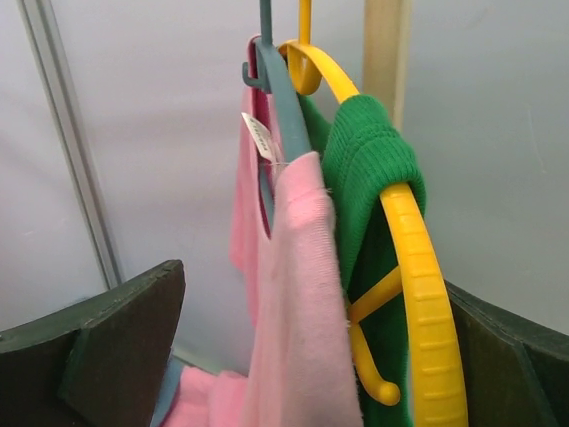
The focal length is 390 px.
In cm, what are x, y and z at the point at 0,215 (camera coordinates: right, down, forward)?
(-41.2, 0.3, 57.5)

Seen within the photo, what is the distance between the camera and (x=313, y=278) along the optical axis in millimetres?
113

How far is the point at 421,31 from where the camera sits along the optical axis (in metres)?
0.32

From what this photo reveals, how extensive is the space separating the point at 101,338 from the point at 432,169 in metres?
0.33

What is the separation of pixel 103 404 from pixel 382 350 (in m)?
0.09

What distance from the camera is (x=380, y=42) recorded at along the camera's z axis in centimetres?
18.1

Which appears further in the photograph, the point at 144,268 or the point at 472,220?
the point at 144,268

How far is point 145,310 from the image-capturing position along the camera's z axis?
0.11 metres

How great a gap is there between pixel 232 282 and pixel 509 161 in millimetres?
392

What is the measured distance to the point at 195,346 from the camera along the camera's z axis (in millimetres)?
694

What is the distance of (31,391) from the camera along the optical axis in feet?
0.21

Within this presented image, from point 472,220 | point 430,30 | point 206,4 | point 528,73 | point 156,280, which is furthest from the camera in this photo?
point 206,4

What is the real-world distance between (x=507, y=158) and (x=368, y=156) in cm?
26.3

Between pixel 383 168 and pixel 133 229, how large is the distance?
622 millimetres

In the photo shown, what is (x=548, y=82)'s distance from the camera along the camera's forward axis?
288 mm

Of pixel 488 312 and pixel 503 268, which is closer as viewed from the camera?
pixel 488 312

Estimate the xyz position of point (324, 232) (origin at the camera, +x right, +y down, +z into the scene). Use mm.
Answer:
(12, 6, 118)

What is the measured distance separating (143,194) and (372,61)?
49.8 centimetres

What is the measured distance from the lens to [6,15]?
540 millimetres

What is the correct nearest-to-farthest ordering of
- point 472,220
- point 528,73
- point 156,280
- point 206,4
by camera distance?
point 156,280
point 528,73
point 472,220
point 206,4

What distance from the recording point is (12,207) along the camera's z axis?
1.923 ft

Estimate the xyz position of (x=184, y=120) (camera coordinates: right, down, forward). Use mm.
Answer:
(-127, -118, 505)
